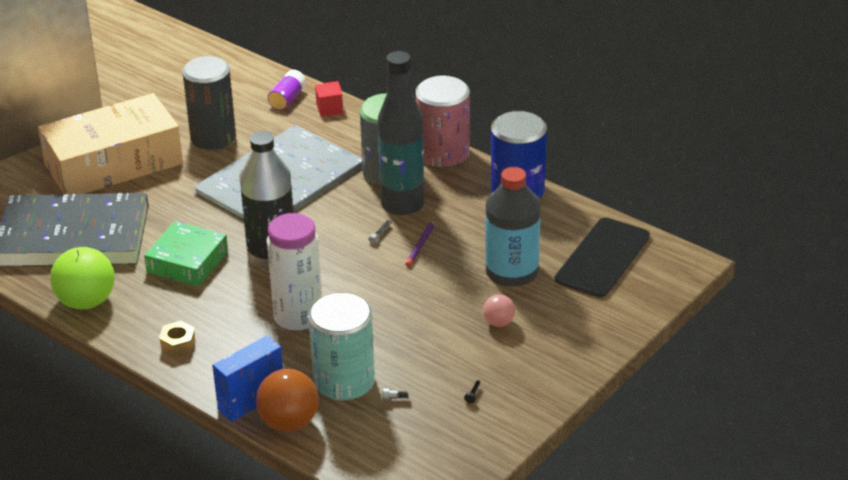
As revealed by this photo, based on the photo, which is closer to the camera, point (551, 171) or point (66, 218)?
point (66, 218)

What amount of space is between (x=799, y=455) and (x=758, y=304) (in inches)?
16.71

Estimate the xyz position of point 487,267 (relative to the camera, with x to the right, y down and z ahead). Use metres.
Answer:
(0.082, 0.035, 2.276)

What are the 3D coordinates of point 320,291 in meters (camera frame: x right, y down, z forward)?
(-0.128, 0.064, 2.190)

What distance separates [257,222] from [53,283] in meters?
0.267

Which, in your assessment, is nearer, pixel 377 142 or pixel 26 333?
pixel 377 142

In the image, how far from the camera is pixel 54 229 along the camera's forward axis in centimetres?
234.1

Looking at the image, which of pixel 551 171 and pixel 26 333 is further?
pixel 551 171

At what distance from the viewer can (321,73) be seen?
13.853ft

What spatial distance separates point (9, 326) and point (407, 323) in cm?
151.9

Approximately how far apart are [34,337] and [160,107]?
1.123m

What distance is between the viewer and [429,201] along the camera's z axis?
241.5 centimetres

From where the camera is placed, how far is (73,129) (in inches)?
96.57

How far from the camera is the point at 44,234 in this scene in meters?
2.333

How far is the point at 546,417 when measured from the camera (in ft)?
6.804

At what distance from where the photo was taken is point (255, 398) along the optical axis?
2085mm

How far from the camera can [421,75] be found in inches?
165.66
